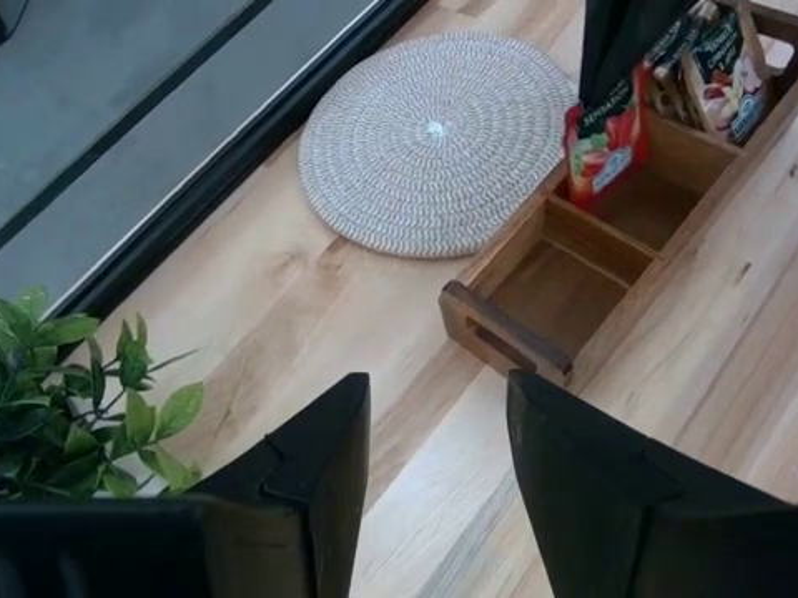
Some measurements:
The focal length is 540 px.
Q: Is the closest approach of the TCP's axis to the red tea packet near <600, 142> within 5 centimetres?
A: no
Q: Along the gripper's pointing direction, how far is the fingertip plane from the red tea packet near <600, 142> in centimeters?
A: 19.1 centimetres
